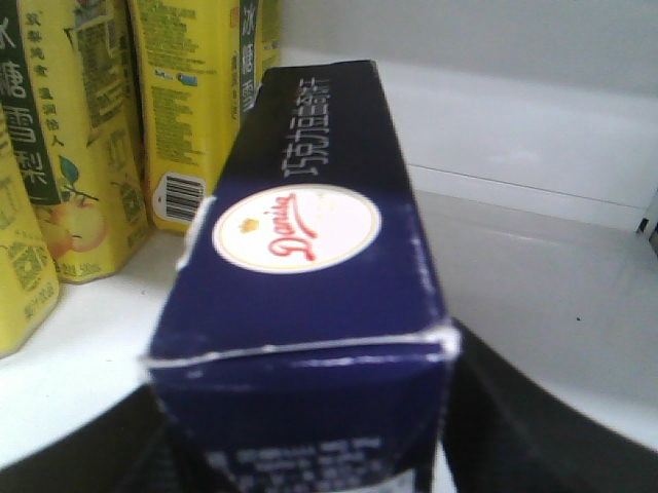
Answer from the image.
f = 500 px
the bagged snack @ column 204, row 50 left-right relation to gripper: left
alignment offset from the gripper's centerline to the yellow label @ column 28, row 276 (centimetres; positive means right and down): -12.9, 2.6
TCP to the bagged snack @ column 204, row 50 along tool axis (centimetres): 16.3
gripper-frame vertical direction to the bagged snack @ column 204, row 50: up
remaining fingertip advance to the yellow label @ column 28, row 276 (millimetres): 98
